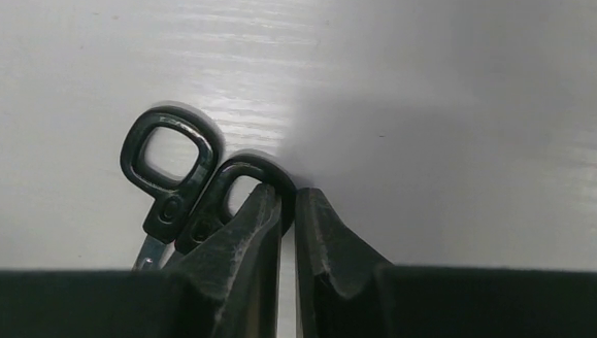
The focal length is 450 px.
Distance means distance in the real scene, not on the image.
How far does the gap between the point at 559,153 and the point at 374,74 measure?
61mm

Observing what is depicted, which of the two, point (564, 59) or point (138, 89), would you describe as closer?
point (564, 59)

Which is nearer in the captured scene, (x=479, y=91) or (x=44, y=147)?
(x=479, y=91)

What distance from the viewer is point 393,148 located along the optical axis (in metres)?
0.141

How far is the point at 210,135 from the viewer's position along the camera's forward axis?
14.8 cm

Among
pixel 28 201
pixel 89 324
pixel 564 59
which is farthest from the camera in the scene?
pixel 28 201

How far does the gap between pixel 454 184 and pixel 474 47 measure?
43mm

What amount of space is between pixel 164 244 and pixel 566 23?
0.146 meters

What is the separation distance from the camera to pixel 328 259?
87mm

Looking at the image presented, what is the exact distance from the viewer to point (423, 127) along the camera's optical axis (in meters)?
0.137

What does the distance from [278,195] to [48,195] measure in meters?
0.090

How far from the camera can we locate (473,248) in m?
0.150

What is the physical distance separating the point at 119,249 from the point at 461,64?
0.139 metres

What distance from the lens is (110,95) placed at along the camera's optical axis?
149mm

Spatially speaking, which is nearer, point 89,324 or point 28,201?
point 89,324

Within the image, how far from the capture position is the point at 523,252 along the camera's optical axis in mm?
148

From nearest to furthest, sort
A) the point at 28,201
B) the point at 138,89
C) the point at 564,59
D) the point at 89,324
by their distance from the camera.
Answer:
the point at 89,324 < the point at 564,59 < the point at 138,89 < the point at 28,201

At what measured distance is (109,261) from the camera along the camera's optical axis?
0.575ft

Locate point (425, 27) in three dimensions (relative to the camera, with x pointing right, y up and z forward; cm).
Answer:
(3.6, 4.1, 12.6)

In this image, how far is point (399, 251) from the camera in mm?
154

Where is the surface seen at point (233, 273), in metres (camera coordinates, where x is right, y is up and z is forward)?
(-0.011, -0.018, 0.077)

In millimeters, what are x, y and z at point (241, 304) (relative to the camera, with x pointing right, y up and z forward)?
(-8, -19, 65)

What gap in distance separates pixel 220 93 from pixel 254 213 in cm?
4.7
